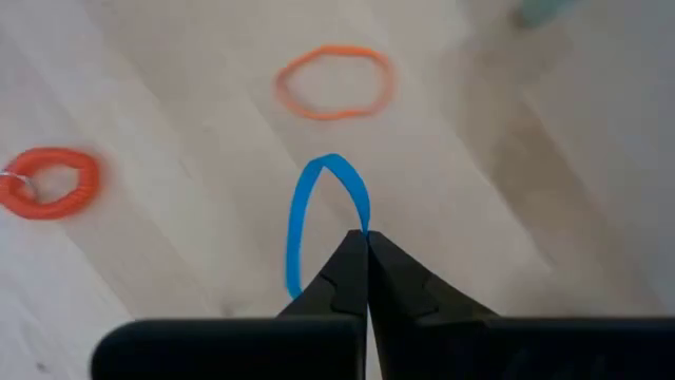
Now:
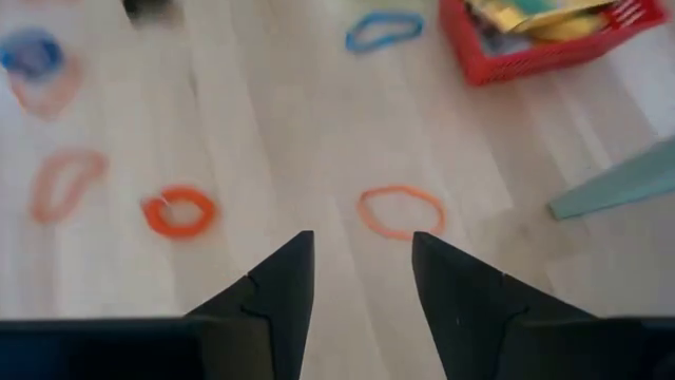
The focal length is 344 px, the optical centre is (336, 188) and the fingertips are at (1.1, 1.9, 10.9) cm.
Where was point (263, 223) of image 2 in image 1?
[166, 155]
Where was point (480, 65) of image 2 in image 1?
out of view
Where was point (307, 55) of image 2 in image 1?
out of view
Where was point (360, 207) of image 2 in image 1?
[281, 93]
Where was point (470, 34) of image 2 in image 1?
out of view
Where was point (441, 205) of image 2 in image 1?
[382, 58]
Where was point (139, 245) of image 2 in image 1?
[17, 239]
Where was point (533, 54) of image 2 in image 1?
out of view
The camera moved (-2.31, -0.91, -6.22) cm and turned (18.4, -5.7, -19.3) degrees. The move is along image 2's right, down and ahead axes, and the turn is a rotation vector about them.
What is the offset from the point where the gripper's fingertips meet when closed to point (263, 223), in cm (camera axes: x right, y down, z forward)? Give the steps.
Same point in image 1: (166, 155)
Lens distortion: small
With the camera's turn undone = (166, 155) rotated by (-18.4, 5.7, 19.3) degrees = (208, 217)
Parallax in x = 208 - 263 = -55 px
Pixels from centre = 208 - 336 = -128 px
Depth = (focal length * move right - pixels from centre * move ahead) / parallax = (344 * (-2.31) - (-128) * (-6.22)) / (-55) = (-794.64 - 796.16) / (-55) = -1590.8 / (-55) = 28.9 cm
Right of the camera = (x - centre x) * depth / focal length = (263 - 336) * 28.9 / 344 = -6.1 cm
Down from the camera = (y - centre y) * depth / focal length = (223 - 188) * 28.9 / 344 = 2.9 cm
From the fingertips = (right, down, depth) - fingertips = (-6.1, 2.9, 28.9) - (1.1, 1.9, 10.9) = (-7.2, 1.0, 18.0) cm
Between the fingers? no
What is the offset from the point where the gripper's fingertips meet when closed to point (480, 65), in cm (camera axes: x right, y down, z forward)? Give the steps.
Same point in image 1: out of view, so can't triangulate
Estimated depth ~ 27.1 cm
Right of the camera ~ 11.5 cm
Down from the camera ~ -9.7 cm
From the fingertips = (right, down, depth) - fingertips = (11.5, -9.7, 27.1) - (1.1, 1.9, 10.9) = (10.4, -11.6, 16.2) cm
Between the fingers? no
